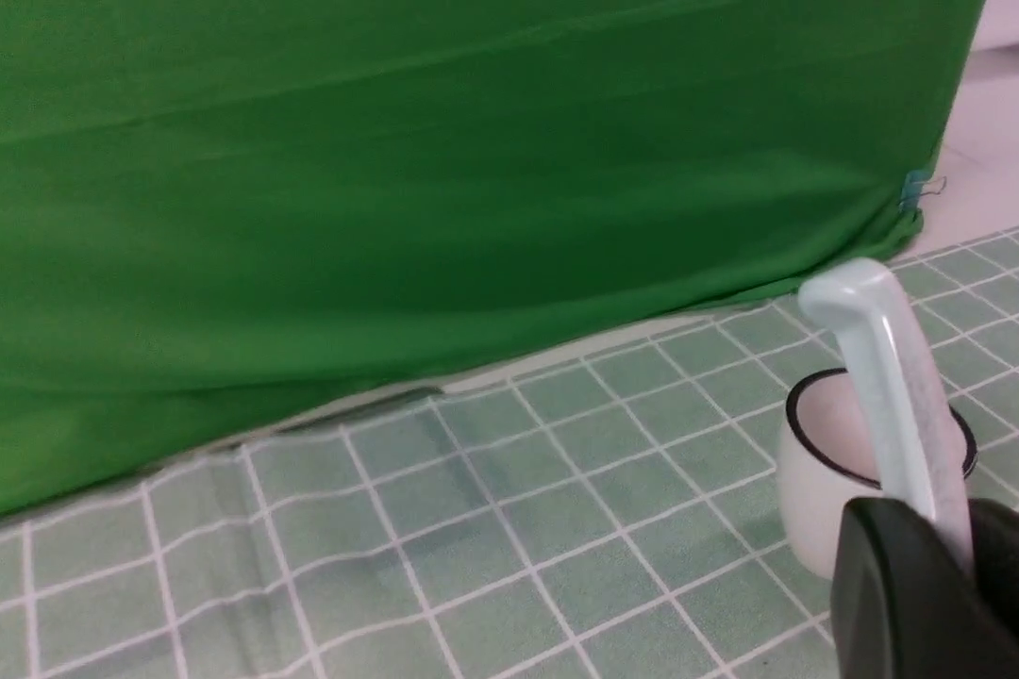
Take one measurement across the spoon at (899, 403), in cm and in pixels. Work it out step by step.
Physical size ≈ 3.9 cm
Edge pixels: (838, 266), (972, 564)
Size in pixels = √((972 − 838)² + (564 − 266)²) = 327 px
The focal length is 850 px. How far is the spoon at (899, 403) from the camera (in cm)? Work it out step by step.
Depth = focal length × physical size / size in pixels = 850 × 3.9 / 327 = 10.1 cm
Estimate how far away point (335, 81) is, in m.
0.37
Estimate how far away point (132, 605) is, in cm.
34.7
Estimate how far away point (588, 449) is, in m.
0.44
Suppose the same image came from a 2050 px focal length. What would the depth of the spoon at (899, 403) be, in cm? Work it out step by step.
Depth = focal length × physical size / size in pixels = 2050 × 3.9 / 327 = 24.4 cm
